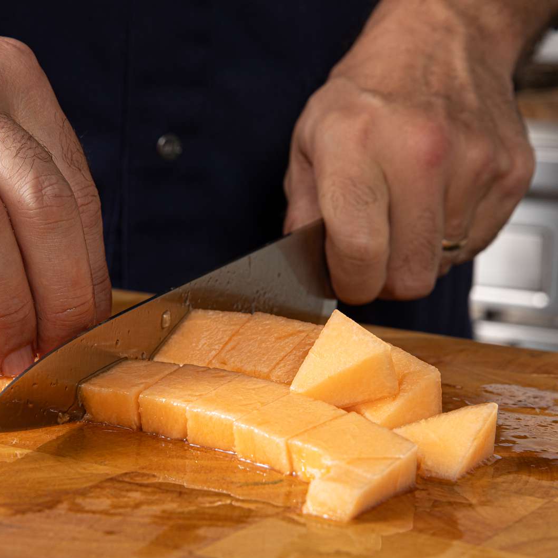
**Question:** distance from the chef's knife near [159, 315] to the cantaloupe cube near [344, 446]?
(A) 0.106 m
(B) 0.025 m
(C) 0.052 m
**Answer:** (A)

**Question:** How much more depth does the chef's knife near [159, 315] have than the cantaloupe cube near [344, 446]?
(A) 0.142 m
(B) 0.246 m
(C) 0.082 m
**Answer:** (C)

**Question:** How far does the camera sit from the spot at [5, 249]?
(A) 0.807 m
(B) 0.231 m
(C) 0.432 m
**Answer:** (C)

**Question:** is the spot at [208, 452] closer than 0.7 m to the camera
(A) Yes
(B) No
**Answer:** (A)

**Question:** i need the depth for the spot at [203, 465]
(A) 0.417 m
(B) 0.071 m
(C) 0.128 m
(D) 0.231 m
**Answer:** (A)

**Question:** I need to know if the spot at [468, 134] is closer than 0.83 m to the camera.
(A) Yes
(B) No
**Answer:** (A)

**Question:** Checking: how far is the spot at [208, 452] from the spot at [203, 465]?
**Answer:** 0.011 m

